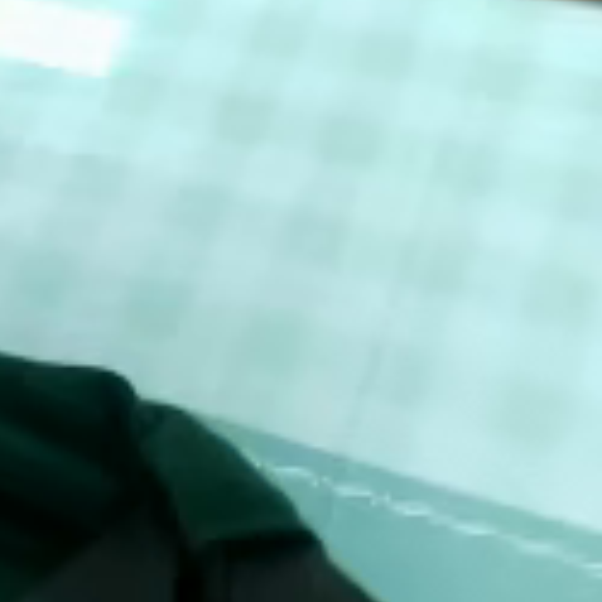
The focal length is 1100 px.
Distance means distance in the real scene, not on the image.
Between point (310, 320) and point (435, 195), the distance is 0.119 meters.
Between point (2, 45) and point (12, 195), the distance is 0.133 meters.
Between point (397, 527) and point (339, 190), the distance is 0.226 meters.
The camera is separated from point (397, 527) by 0.619 meters.
